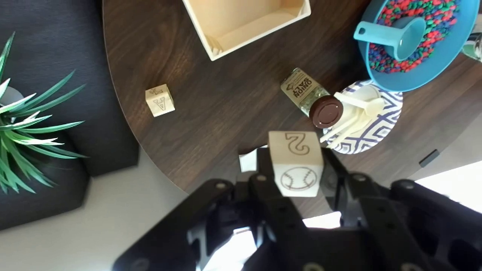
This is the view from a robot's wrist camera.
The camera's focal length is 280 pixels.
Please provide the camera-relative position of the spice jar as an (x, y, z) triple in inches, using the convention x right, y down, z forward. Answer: (3.7, -2.0, 14.6)
